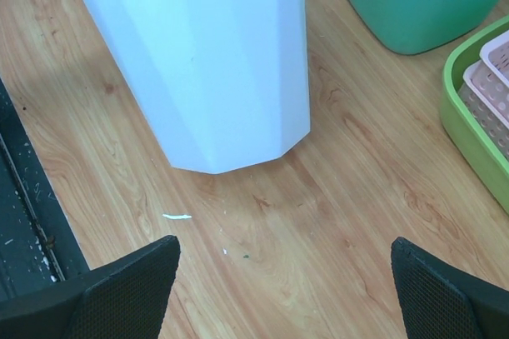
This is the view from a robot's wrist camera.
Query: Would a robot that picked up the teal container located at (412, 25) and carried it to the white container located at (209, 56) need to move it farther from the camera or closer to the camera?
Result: closer
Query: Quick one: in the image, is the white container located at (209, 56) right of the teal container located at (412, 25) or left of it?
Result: left
